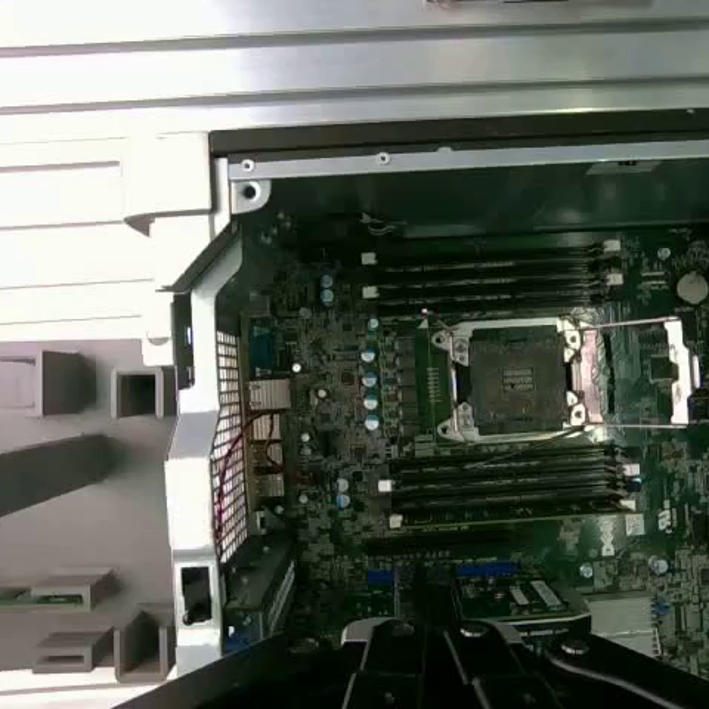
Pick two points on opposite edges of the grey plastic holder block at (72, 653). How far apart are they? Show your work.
Real span ~ 2.4 cm
Edges: (71, 631), (73, 672)
Span in pixels = sqrt((73 - 71)**2 + (672 - 631)**2) = 41 px
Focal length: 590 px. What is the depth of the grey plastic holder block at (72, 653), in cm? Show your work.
Distance = focal length * real span / span in pixels = 590 * 2.4 / 41 = 34.5 cm
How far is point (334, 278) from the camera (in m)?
0.364
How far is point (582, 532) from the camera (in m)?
0.363
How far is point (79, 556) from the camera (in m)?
0.368
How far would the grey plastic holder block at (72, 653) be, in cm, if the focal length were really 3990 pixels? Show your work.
Distance = focal length * real span / span in pixels = 3990 * 2.4 / 41 = 233.6 cm
